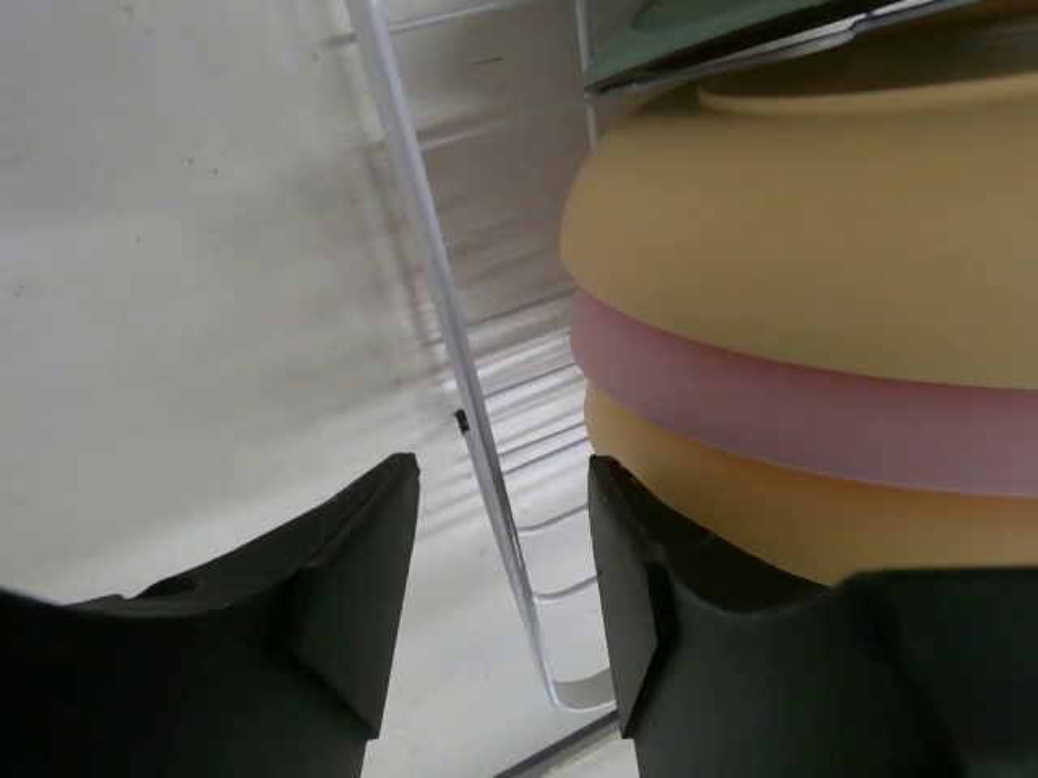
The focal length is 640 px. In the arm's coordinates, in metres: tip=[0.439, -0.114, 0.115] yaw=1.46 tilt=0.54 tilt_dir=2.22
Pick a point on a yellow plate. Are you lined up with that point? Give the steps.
Yellow plate: at (819, 527)
Going straight down, the gripper lands at: (399, 319)
Offset right in the picture ≈ 0.038 m
Offset up in the picture ≈ 0.014 m, after correcting for the viewing angle (in raw pixels, the point is below the landing spot)
Picture right, in the arm's axes = (cos(yaw), sin(yaw)) = (cos(1.46), sin(1.46)) = (0.111, 0.994)
Picture up, in the arm's axes = (-sin(yaw), cos(yaw)) = (-0.994, 0.111)
Move = offset right × picture right + offset up × picture up = 0.038 × (0.111, 0.994) + 0.014 × (-0.994, 0.111) = (-0.010, 0.039) m
Target = tip + move = (0.439, -0.114) + (-0.010, 0.039) = (0.429, -0.075) m
Length of the move = √((-0.010)² + 0.039²) = 0.040 m
Lined up (within 0.02 m)? 0.040 ≥ 0.02, so no
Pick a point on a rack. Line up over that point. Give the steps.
Rack: at (380, 33)
Going straight down, the gripper lands at: (399, 319)
Offset right in the picture ≈ 0.001 m
Offset up in the picture ≈ 0.089 m
Picture right, in the arm's axes = (cos(yaw), sin(yaw)) = (cos(1.46), sin(1.46)) = (0.111, 0.994)
Picture up, in the arm's axes = (-sin(yaw), cos(yaw)) = (-0.994, 0.111)
Move = offset right × picture right + offset up × picture up = 0.001 × (0.111, 0.994) + 0.089 × (-0.994, 0.111) = (-0.088, 0.011) m
Target = tip + move = (0.439, -0.114) + (-0.088, 0.011) = (0.351, -0.103) m
Length of the move = √((-0.088)² + 0.011²) = 0.089 m
Lined up before the move (within 0.02 m)? 0.089 ≥ 0.02, so no
